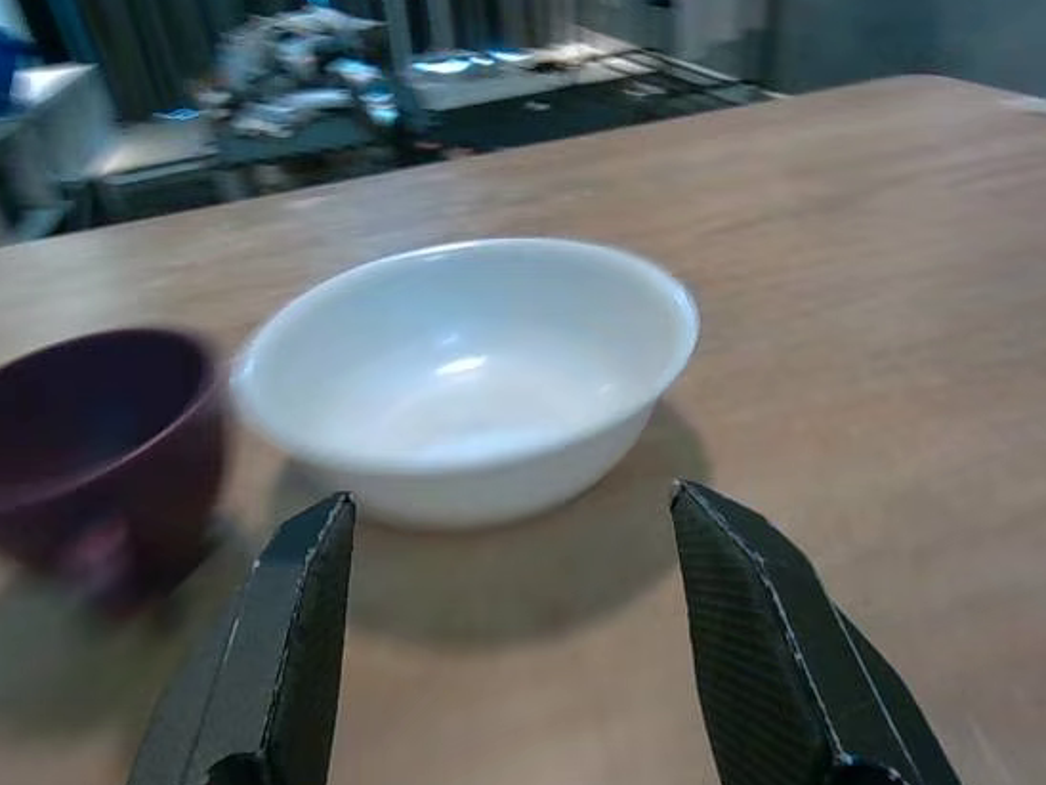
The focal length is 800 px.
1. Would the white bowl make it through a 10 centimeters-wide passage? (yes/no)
no
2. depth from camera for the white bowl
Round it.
~32 centimeters
